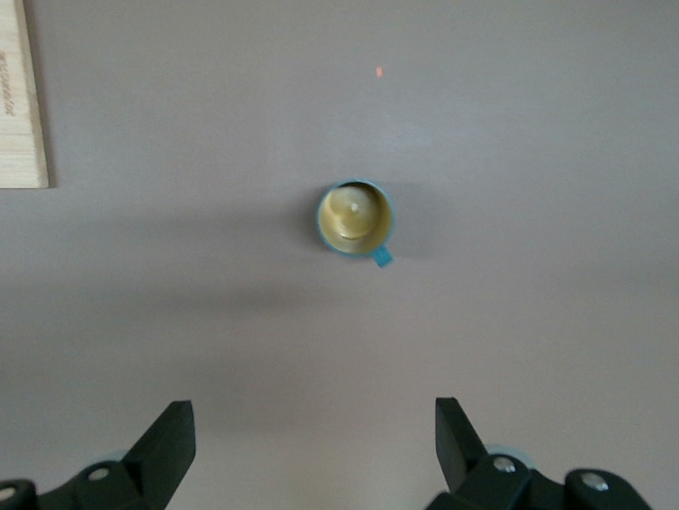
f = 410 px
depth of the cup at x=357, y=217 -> Approx. 0.530 meters
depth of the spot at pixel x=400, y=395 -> Approx. 0.581 meters
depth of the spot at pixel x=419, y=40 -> Approx. 0.489 meters
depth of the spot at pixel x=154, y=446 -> Approx. 0.118 meters
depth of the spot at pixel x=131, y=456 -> Approx. 0.115 meters
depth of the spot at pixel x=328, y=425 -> Approx. 0.591 meters
